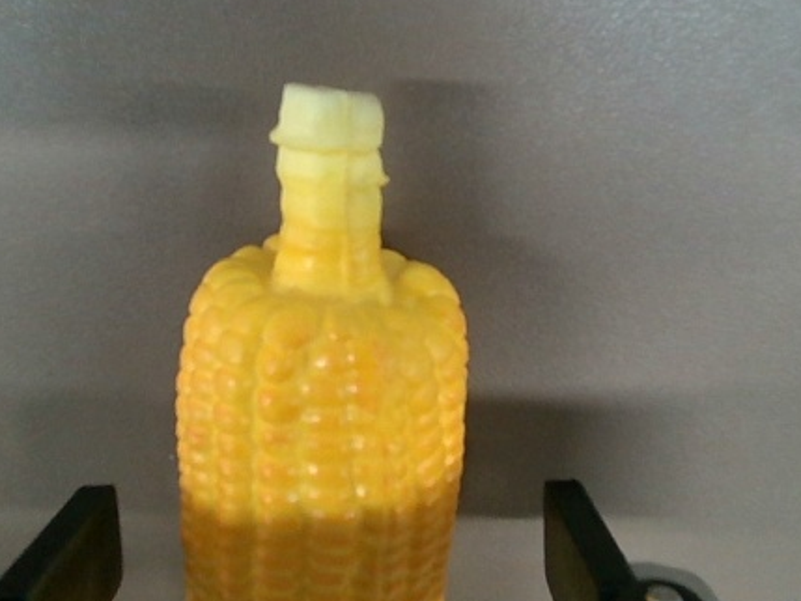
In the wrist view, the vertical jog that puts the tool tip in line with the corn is 47 mm up.
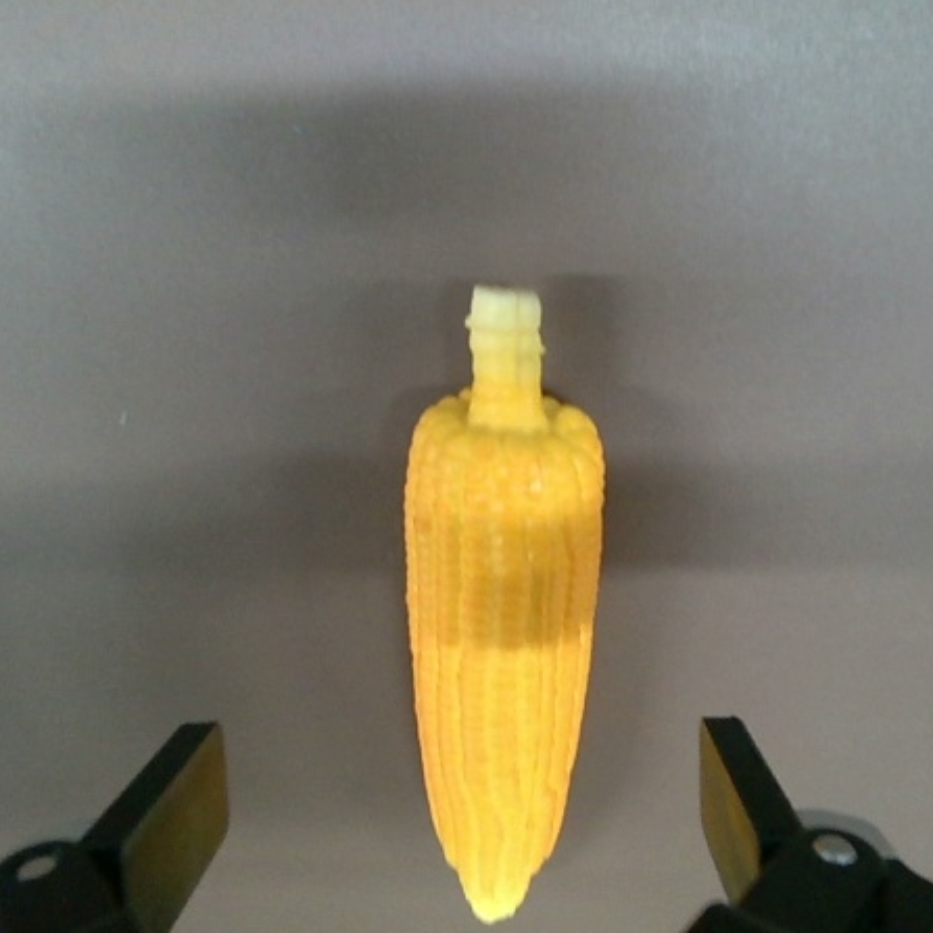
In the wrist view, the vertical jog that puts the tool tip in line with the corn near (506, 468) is 48 mm up.
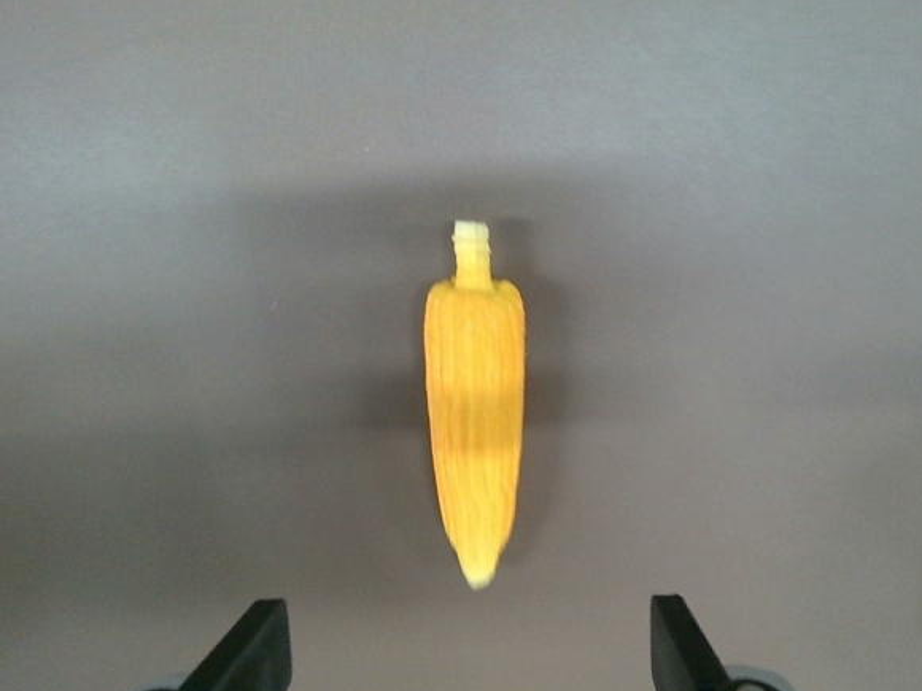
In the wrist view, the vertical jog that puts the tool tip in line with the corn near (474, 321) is 72 mm up.
